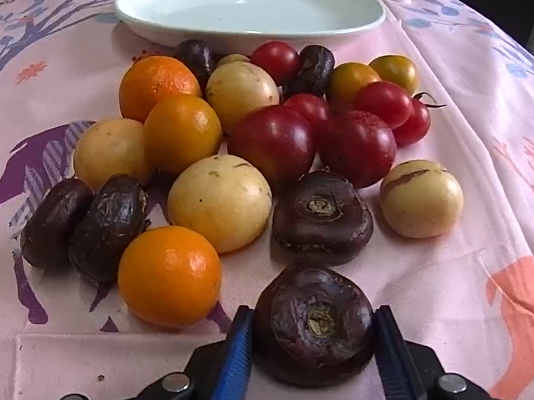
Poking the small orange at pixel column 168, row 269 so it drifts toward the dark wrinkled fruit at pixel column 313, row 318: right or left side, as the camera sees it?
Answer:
left
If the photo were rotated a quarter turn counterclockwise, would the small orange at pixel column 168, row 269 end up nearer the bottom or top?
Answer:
bottom
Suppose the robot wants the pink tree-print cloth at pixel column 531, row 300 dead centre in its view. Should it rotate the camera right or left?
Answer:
right
